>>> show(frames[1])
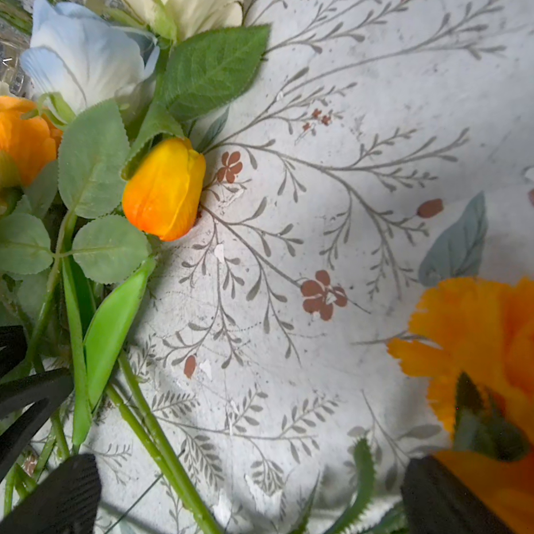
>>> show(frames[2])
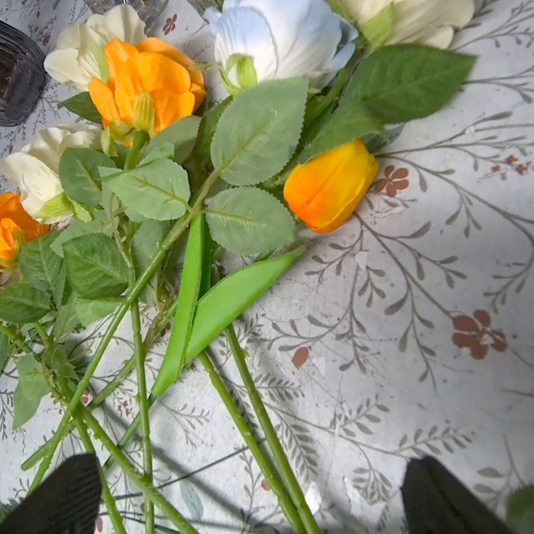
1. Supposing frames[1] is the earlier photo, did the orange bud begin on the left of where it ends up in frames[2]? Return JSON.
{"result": "yes"}
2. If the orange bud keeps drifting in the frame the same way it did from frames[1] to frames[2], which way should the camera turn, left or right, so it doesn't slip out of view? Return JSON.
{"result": "right"}
